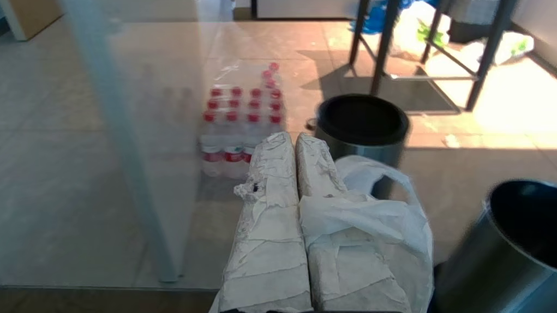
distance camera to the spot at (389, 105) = 33.0 inches
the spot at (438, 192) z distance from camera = 41.7 inches
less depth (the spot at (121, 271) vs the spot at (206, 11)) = the spot at (121, 271)
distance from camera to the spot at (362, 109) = 34.2 inches
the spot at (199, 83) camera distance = 40.6 inches
